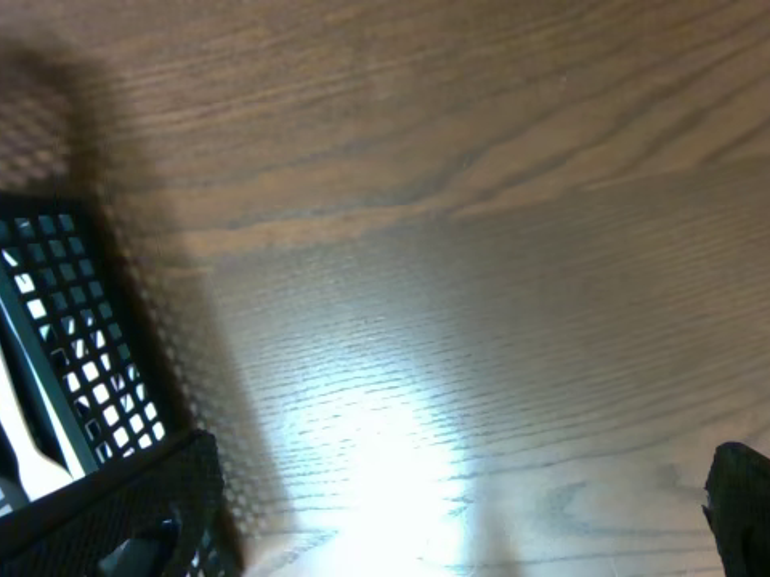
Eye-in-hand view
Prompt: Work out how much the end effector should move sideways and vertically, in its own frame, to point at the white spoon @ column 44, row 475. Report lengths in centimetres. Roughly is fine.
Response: 25 centimetres left and 16 centimetres down

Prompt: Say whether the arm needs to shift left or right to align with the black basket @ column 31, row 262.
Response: Left

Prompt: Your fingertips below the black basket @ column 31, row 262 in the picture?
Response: Yes

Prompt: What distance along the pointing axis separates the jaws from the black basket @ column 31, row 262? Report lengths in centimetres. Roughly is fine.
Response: 15 centimetres

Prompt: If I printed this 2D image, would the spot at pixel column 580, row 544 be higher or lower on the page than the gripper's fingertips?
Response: Lower

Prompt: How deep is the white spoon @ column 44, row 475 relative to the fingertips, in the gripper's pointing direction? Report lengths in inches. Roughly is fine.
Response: 6 inches

